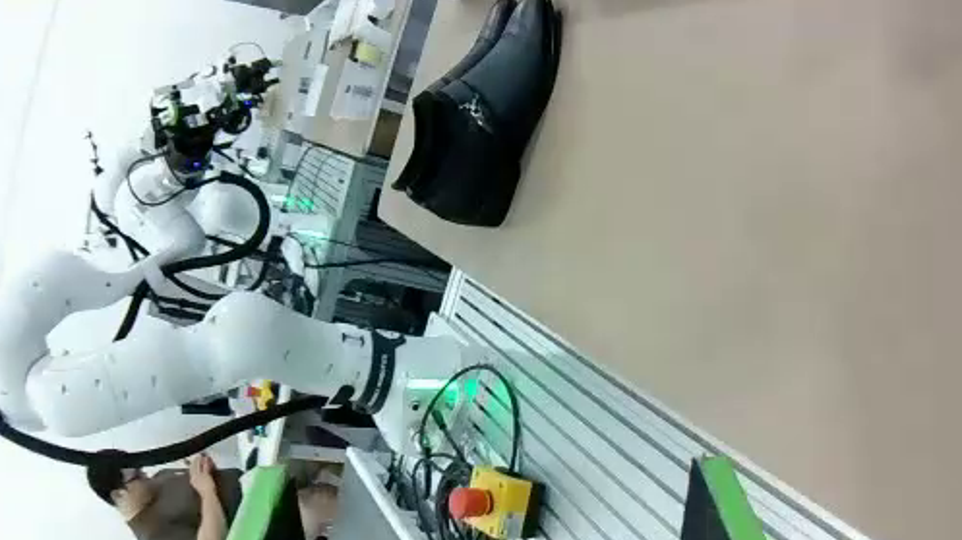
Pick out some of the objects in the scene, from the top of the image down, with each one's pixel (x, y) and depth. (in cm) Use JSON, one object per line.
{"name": "white box", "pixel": [316, 88], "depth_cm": 274.5}
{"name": "white box", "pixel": [359, 90], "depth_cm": 215.2}

